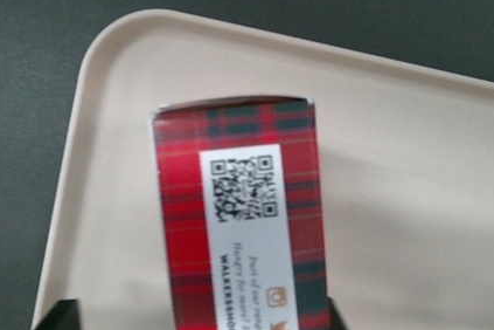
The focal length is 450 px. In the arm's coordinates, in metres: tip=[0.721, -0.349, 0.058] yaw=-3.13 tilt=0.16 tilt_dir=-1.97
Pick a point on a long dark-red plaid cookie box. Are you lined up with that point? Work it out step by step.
Long dark-red plaid cookie box: at (244, 261)
Going straight down, the gripper lands at: (191, 305)
Error right in the image: about 0.014 m
Error up in the image: about 0.028 m
Image right, in the arm's axes = (cos(yaw), sin(yaw)) = (cos(-3.13), sin(-3.13)) = (-1.000, -0.012)
Image up, in the arm's axes = (-sin(yaw), cos(yaw)) = (0.012, -1.000)
Move = error right * image right + error up * image up = 0.014 * (-1.000, -0.012) + 0.028 * (0.012, -1.000) = (-0.014, -0.028) m
Target = tip + move = (0.721, -0.349) + (-0.014, -0.028) = (0.707, -0.377) m
Length of the move = sqrt((-0.014)^2 + (-0.028)^2) = 0.031 m
Lined up (within 0.02 m)? 0.031 >= 0.02, so no
